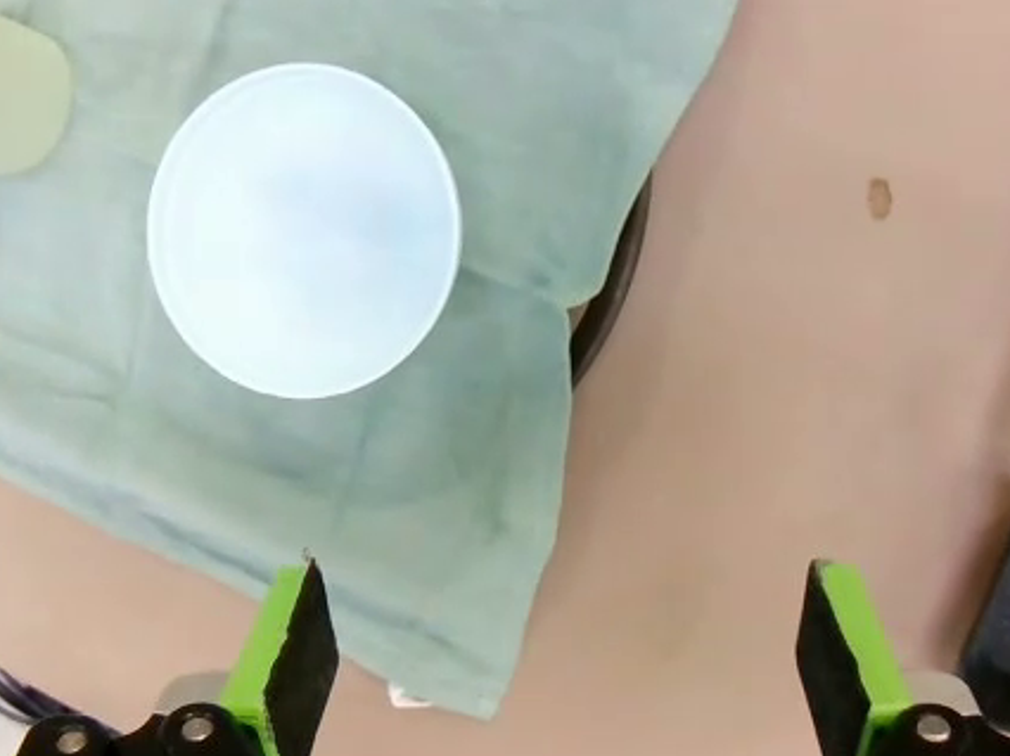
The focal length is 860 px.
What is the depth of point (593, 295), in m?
0.296
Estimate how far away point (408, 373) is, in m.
0.332
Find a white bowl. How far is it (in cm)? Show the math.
Position in the image: (302, 204)
Endpoints: (304, 65), (304, 396)
Span in the image = 396 − 65 = 331 px
Real span ≈ 11.4 cm
Depth = focal length × real span ÷ span in the image = 860 × 11.4 ÷ 331 = 29.6 cm
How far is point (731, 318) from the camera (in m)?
0.331
